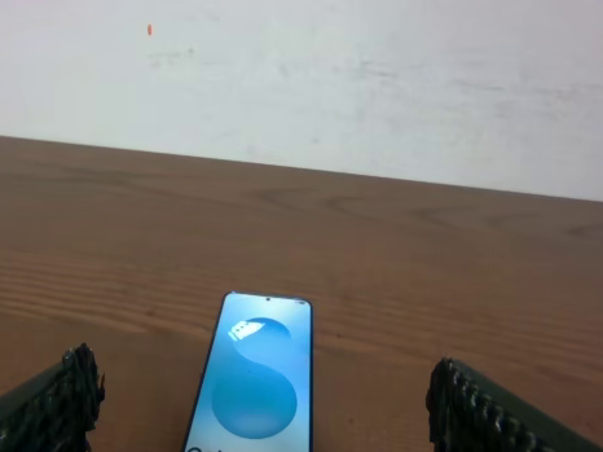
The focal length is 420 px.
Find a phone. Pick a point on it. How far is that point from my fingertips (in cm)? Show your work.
Where the fingertips would meet: at (260, 382), depth ≈ 9.5 cm
Phone: at (251, 421), depth ≈ 25.7 cm
Ahead = object depth − fingertip depth = 25.7 − 9.5 = 16.2 cm
Right of the fingertips ≈ -0.7 cm
Down from the fingertips ≈ 8.1 cm
Distance = √(ahead² + right² + down²) = √(16.2² + (-0.7)² + 8.1²) = 18.1 cm
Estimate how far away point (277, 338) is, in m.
0.316
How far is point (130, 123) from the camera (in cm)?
59.7
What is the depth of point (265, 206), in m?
0.505
